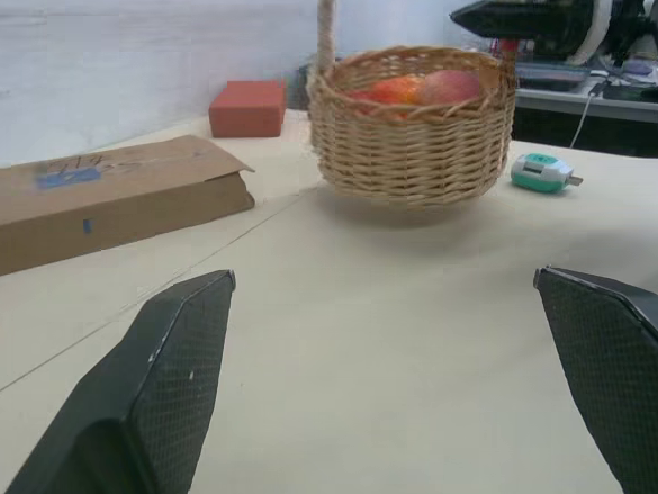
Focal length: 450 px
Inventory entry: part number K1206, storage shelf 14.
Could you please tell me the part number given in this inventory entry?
K1206
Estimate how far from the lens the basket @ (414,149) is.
Looks like 37.4 cm.
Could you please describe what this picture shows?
A pale tabletop seen between two dark gripper fingers, with a wicker basket of reddish fruit-like items, a flat cardboard box, a small red block-like box and a small teal and white device.
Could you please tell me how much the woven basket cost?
I'm sorry, but the photo can't tell me its price.
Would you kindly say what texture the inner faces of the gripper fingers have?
A fine grid-like texture
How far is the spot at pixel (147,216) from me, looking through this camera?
Around 42.7 cm.
